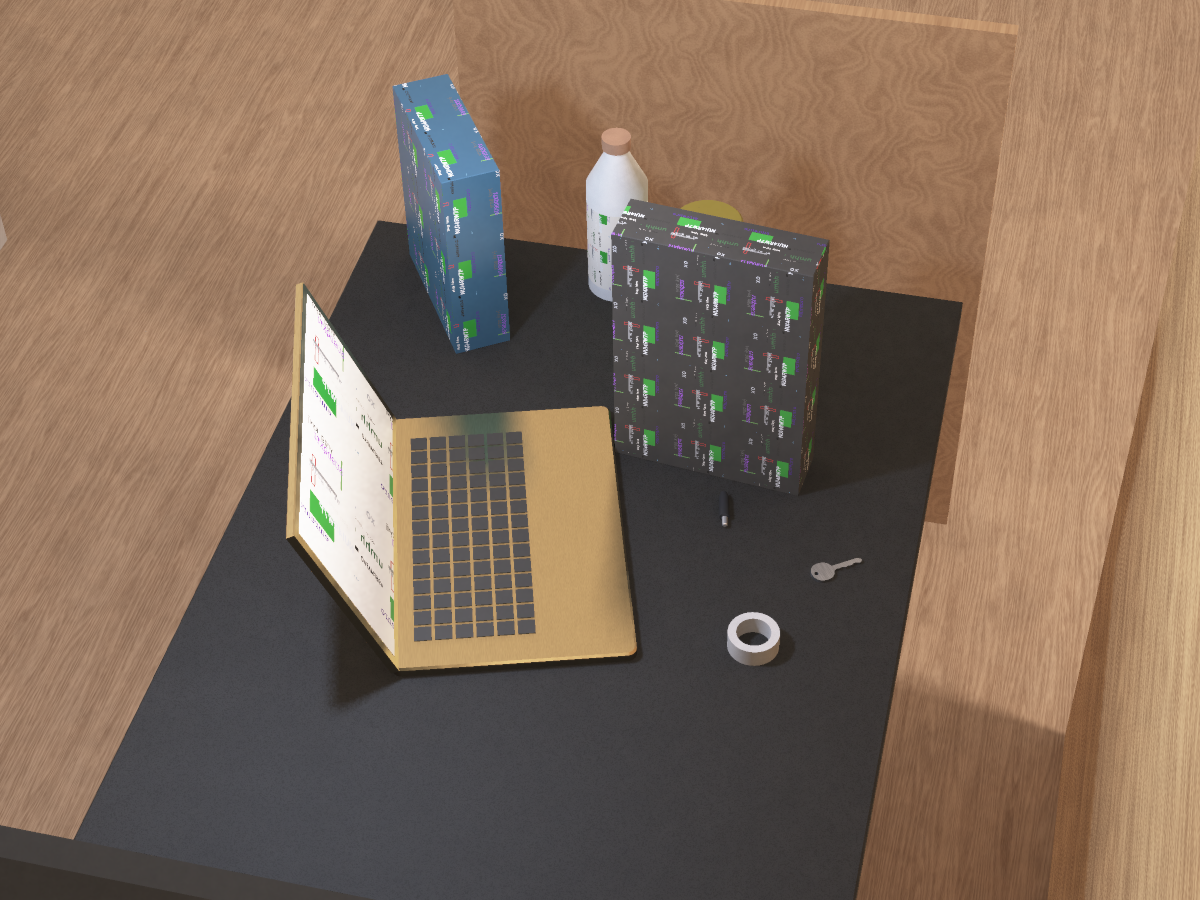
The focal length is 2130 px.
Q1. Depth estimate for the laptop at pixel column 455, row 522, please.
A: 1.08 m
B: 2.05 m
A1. B

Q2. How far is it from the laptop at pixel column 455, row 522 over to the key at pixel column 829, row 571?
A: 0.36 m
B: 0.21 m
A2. A

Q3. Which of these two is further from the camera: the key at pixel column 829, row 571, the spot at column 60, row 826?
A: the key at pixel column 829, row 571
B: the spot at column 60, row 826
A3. B

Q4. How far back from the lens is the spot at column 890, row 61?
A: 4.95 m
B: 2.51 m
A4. B

